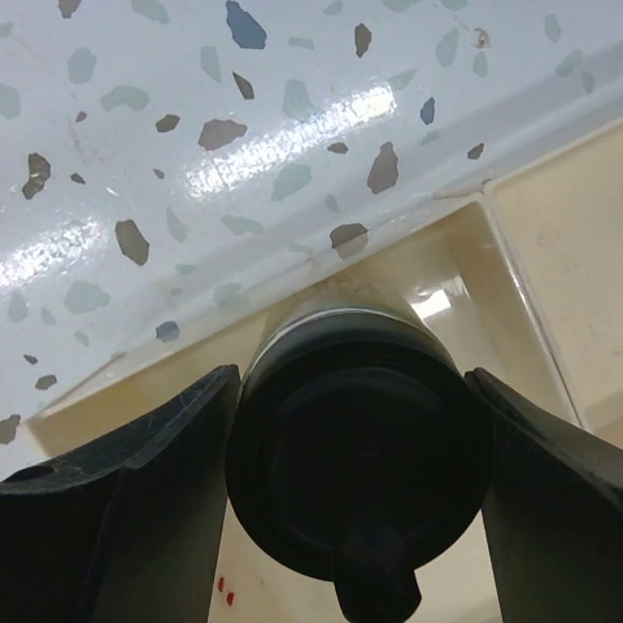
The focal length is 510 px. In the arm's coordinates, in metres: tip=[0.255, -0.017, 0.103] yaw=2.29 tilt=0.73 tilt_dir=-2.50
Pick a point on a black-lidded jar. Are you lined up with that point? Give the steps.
Black-lidded jar: at (361, 428)
Spot straight below the gripper: (353, 380)
Offset right in the picture ≈ -0.001 m
Offset up in the picture ≈ 0.002 m
Picture right, in the arm's axes = (cos(yaw), sin(yaw)) = (cos(2.29), sin(2.29)) = (-0.659, 0.752)
Picture up, in the arm's axes = (-sin(yaw), cos(yaw)) = (-0.752, -0.659)
Move = offset right × picture right + offset up × picture up = -0.001 × (-0.659, 0.752) + 0.002 × (-0.752, -0.659) = (-0.001, -0.002) m
New position = tip + move = (0.255, -0.017) + (-0.001, -0.002) = (0.254, -0.019) m
Length of the move = √((-0.001)² + (-0.002)²) = 0.002 m
Lined up (within 0.02 m)? 0.002 < 0.02, so yes
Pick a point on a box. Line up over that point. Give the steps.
Box: at (608, 260)
Spot straight below the gripper: (353, 380)
Offset right in the picture ≈ 0.126 m
Offset up in the picture ≈ 0.032 m
Picture right, in the arm's axes = (cos(yaw), sin(yaw)) = (cos(2.29), sin(2.29)) = (-0.659, 0.752)
Picture up, in the arm's axes = (-sin(yaw), cos(yaw)) = (-0.752, -0.659)
Move = offset right × picture right + offset up × picture up = 0.126 × (-0.659, 0.752) + 0.032 × (-0.752, -0.659) = (-0.107, 0.074) m
New position = tip + move = (0.255, -0.017) + (-0.107, 0.074) = (0.148, 0.057) m
Length of the move = √((-0.107)² + 0.074²) = 0.130 m
Lined up to begin with (within 0.02 m)? 0.130 ≥ 0.02, so no
